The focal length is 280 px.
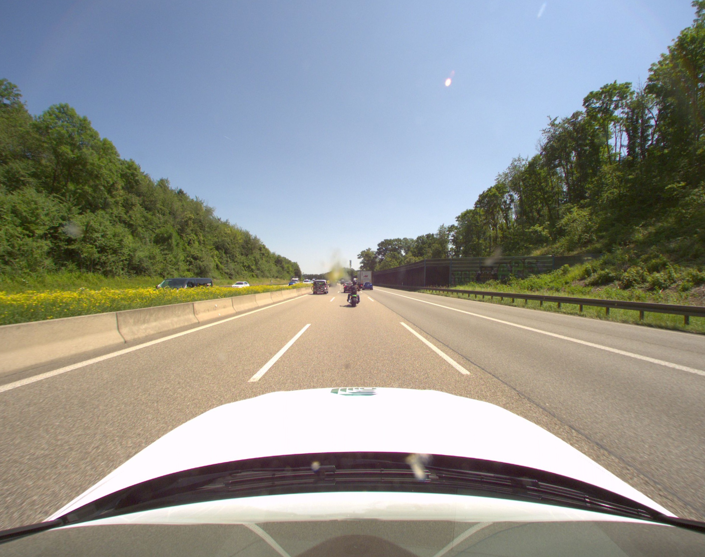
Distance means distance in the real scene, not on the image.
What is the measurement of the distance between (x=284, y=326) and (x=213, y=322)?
3326mm

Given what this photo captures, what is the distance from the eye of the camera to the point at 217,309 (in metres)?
12.5

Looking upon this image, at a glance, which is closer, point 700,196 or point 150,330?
point 150,330

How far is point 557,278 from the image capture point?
27.7 metres

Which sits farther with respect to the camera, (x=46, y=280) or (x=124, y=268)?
(x=124, y=268)

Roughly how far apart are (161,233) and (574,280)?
63645mm

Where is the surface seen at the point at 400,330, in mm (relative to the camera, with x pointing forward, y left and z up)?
(8547, -1438, -1577)

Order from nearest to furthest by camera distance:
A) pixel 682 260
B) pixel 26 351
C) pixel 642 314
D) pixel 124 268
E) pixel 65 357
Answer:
1. pixel 26 351
2. pixel 65 357
3. pixel 642 314
4. pixel 682 260
5. pixel 124 268

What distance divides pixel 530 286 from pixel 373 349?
93.7 ft

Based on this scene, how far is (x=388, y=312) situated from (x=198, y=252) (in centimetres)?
6145

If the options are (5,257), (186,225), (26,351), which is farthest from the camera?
(186,225)

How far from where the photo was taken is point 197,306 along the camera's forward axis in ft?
36.1

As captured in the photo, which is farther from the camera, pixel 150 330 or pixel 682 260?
pixel 682 260

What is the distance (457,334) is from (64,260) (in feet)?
150

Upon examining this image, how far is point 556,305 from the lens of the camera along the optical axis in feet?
48.9

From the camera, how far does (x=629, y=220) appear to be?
125 feet

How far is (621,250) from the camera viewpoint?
28.6 m

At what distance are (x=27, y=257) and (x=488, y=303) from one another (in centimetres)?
4205

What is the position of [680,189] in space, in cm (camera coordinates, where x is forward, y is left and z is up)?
(3055, -3503, 938)

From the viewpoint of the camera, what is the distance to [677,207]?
1187 inches

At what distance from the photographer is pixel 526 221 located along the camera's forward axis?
70.9 metres

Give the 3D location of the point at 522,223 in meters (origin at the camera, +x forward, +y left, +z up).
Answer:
(70.13, -41.88, 13.41)

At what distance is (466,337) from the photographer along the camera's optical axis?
757cm
